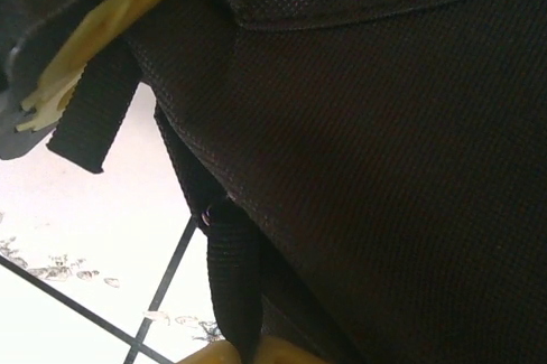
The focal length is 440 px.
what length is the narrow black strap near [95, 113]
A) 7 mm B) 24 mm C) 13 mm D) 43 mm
B
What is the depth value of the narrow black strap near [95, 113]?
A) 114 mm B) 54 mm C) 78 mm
C
